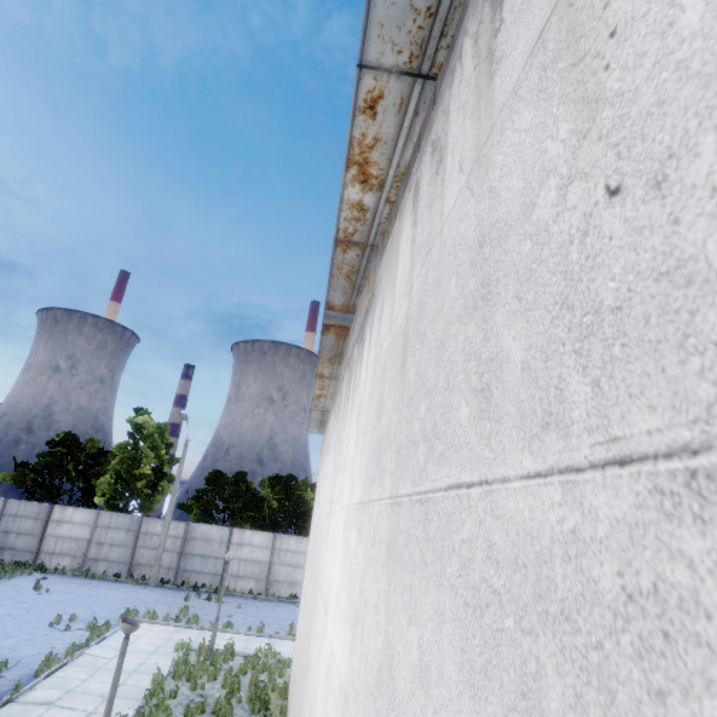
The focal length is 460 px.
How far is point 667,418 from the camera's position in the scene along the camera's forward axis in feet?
2.44

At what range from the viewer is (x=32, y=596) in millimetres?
21448

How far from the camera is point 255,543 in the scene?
1191 inches

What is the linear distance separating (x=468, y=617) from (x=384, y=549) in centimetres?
145

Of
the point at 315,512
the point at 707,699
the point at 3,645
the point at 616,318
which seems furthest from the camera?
the point at 3,645

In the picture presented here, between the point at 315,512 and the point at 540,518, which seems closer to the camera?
the point at 540,518

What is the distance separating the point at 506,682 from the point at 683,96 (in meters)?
1.29

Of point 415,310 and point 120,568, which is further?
point 120,568

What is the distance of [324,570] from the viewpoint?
7.10m

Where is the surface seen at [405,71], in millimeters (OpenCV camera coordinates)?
(340, -2091, 3255)

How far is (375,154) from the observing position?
4169 mm

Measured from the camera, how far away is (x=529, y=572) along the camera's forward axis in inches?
43.3

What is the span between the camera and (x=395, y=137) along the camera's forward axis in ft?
12.9

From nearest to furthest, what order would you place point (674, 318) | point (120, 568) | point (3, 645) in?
point (674, 318) → point (3, 645) → point (120, 568)

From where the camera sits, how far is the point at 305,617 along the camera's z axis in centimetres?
1034

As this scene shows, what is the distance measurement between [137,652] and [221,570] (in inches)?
546

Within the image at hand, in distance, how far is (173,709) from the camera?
12.2 meters

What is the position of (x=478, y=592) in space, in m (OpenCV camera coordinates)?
(0.35, 0.68, 1.37)

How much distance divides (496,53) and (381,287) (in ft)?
10.2

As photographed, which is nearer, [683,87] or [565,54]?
[683,87]

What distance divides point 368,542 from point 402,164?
3.32 m

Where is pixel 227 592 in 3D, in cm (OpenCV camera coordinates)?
(-804, 1421, 2815)

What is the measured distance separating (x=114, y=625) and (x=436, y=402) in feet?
73.6
